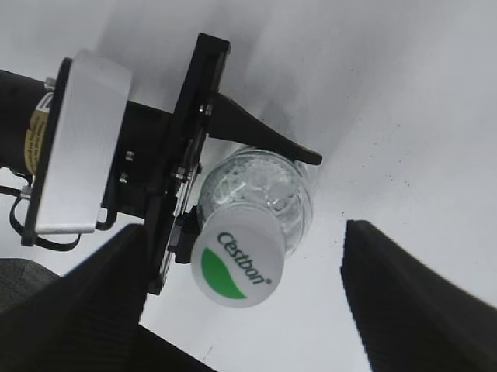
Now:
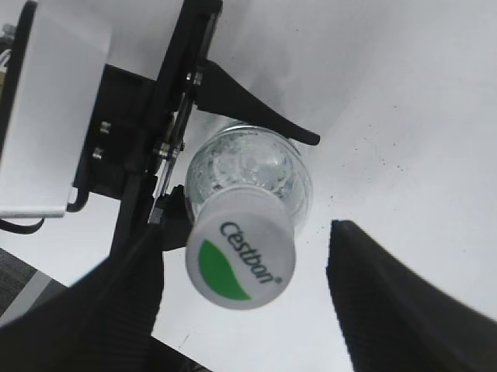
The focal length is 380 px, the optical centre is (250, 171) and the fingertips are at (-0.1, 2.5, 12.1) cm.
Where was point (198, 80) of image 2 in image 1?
[209, 111]
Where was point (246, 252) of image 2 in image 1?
[240, 257]
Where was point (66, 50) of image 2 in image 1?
[94, 95]
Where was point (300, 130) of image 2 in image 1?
[304, 152]
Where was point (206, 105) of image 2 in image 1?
[216, 133]
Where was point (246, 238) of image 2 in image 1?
[239, 246]
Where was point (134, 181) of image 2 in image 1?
[155, 202]
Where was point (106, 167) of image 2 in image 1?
[130, 190]
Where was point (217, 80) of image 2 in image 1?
[225, 111]
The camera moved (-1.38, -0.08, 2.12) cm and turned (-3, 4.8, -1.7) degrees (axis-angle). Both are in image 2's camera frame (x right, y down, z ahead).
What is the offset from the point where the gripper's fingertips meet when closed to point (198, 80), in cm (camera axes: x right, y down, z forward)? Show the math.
Same point in image 1: (209, 111)
Lens distortion: small
Without the rotation = (209, 111) rotated by (3, -4.8, 1.7) degrees = (178, 88)
Shift in x = 178 − 198 = -20 px
Pixels from centre = 178 − 250 = -72 px
Depth = (focal length × move right − pixels from centre × move ahead) ÷ shift = (380 × (-1.38) − (-72) × 2.12) ÷ (-20) = (-524.4 − (-152.64)) ÷ (-20) = -371.76 ÷ (-20) = 18.6 cm
Right of the camera = (x − centre x) × depth ÷ focal length = (198 − 250) × 18.6 ÷ 380 = -2.5 cm
Down from the camera = (y − centre y) × depth ÷ focal length = (80 − 171) × 18.6 ÷ 380 = -4.5 cm
Offset = (right, down, depth) − fingertips = (-2.5, -4.5, 18.6) − (-0.1, 2.5, 12.1) = (-2.4, -7.0, 6.5) cm
Between the fingers? no
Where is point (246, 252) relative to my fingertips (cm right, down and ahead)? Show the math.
Same point in image 1: (240, 257)
Lens distortion: small
Without the rotation = (240, 257) rotated by (3, -4.8, 1.7) degrees = (206, 236)
Shift in x = 206 − 246 = -40 px
Pixels from centre = 206 − 250 = -44 px
Depth = (focal length × move right − pixels from centre × move ahead) ÷ shift = (380 × (-1.38) − (-44) × 2.12) ÷ (-40) = (-524.4 − (-93.28)) ÷ (-40) = -431.12 ÷ (-40) = 10.8 cm
Right of the camera = (x − centre x) × depth ÷ focal length = (246 − 250) × 10.8 ÷ 380 = -0.1 cm
Down from the camera = (y − centre y) × depth ÷ focal length = (252 − 171) × 10.8 ÷ 380 = 2.3 cm
Offset = (right, down, depth) − fingertips = (-0.1, 2.3, 10.8) − (-0.1, 2.5, 12.1) = (0.0, -0.2, -1.3) cm
Between the fingers? yes
